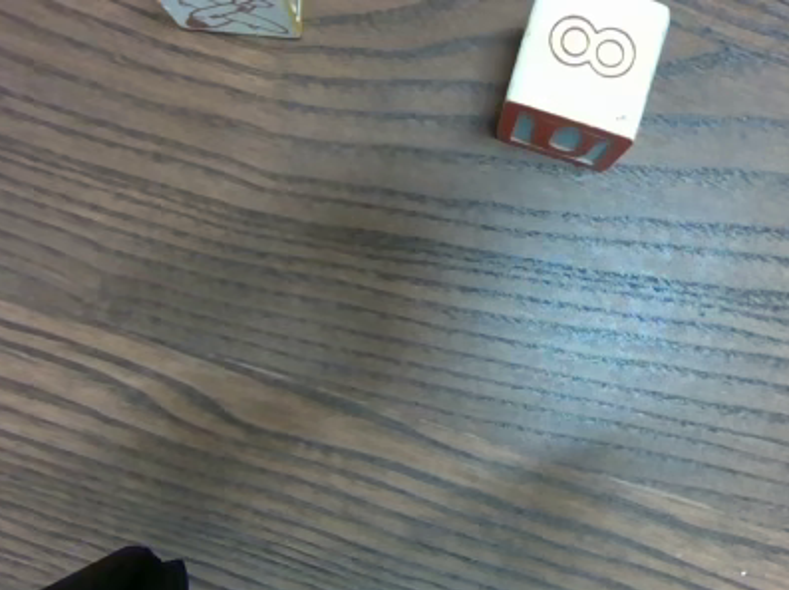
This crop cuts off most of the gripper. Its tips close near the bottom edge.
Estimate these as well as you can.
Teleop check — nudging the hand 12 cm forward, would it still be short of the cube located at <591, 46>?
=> No
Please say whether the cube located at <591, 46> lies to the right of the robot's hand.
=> Yes
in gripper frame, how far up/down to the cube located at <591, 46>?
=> 7.2 cm up
